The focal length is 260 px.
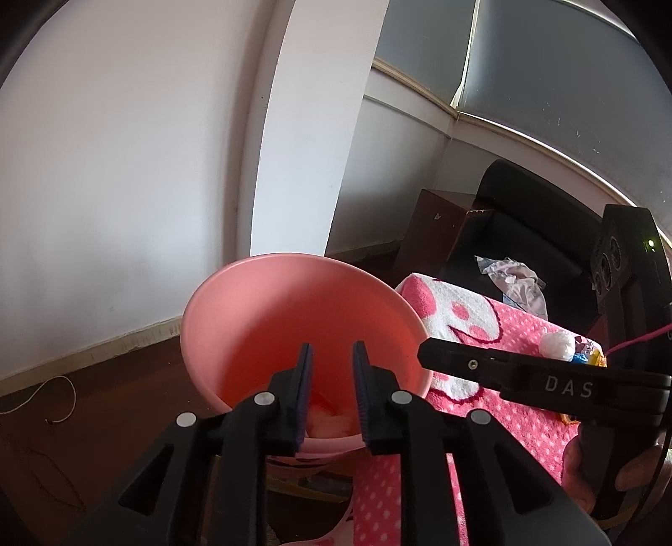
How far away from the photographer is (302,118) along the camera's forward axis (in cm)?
52.7

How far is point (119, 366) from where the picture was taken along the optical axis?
0.574 metres

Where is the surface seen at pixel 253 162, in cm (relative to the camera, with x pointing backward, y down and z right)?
(-55.1, -29.1, -19.3)

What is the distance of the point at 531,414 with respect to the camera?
21.2 centimetres

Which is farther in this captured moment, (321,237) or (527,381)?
(321,237)

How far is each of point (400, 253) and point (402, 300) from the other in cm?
70.2

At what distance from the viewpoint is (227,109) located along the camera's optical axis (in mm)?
491

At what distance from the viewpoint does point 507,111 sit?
0.978 metres

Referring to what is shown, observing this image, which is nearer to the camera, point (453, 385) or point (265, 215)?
point (453, 385)

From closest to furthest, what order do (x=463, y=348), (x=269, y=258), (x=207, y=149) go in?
(x=463, y=348)
(x=269, y=258)
(x=207, y=149)

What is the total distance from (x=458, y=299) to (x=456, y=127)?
1.429 metres

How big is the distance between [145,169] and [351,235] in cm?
101.4

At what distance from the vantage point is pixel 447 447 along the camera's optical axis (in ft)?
0.216

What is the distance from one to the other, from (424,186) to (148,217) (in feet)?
4.858

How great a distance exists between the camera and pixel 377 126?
0.969 meters

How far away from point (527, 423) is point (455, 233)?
67.6cm

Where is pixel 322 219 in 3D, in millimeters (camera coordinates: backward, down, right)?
(-779, -199, -36)

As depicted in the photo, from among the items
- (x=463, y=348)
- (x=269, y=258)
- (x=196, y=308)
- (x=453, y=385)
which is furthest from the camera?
(x=269, y=258)

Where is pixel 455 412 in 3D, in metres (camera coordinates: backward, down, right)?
(-0.205, 0.122, 0.114)

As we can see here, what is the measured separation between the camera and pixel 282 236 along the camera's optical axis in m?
0.717

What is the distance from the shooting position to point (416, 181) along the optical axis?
1395 mm

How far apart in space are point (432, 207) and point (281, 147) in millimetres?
526

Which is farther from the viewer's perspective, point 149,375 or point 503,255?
point 503,255
